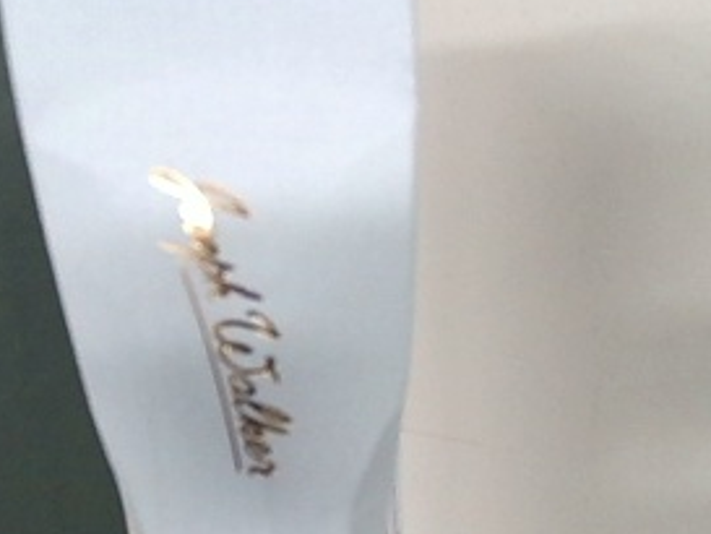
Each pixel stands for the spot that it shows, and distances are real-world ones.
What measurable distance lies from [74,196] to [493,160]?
8.09 inches

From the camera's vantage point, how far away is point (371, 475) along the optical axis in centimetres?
10.9

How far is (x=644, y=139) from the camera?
0.291m

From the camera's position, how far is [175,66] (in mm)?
96

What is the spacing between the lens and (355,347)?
0.343 feet

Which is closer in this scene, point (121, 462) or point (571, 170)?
point (121, 462)

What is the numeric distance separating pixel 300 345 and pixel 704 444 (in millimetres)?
237

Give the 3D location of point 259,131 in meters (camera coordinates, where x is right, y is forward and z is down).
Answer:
(-0.009, 0.097, -0.013)

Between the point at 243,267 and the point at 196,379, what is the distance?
1.3 centimetres

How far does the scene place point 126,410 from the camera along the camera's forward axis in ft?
0.344

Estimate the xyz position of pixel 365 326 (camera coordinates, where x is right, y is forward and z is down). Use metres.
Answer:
(0.001, 0.104, 0.006)

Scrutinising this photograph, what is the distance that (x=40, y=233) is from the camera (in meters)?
0.299

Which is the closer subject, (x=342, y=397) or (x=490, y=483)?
(x=342, y=397)

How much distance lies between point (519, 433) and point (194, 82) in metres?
0.229

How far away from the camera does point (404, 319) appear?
106 millimetres

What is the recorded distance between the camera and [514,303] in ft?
0.983

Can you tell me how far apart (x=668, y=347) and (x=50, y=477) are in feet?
0.633

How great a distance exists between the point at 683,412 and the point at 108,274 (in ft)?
0.798

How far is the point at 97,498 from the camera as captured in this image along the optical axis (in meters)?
0.313

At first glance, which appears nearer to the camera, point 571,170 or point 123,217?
point 123,217

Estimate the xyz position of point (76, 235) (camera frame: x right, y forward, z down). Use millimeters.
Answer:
(-28, 100, -3)
